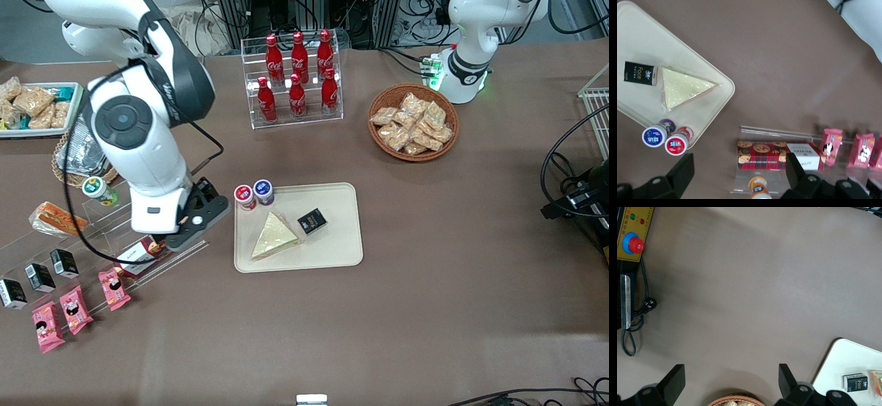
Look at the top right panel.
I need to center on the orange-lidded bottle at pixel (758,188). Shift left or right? right
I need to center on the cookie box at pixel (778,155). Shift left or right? right
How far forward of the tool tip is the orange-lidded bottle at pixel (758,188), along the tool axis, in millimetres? 220
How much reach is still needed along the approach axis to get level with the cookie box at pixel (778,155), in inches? 9.8
